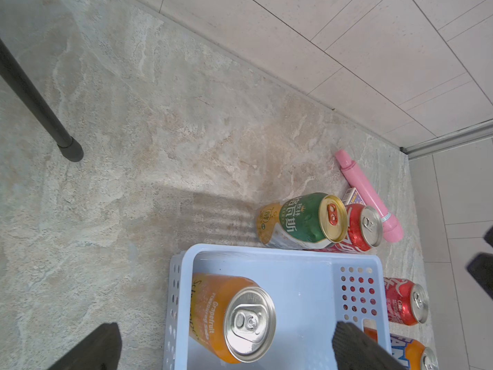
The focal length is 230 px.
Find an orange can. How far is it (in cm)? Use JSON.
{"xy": [232, 311], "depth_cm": 18.1}
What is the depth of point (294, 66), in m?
0.43
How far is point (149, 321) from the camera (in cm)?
25.2
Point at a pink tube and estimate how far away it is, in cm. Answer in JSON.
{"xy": [393, 232], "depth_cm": 49.8}
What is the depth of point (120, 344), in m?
0.09
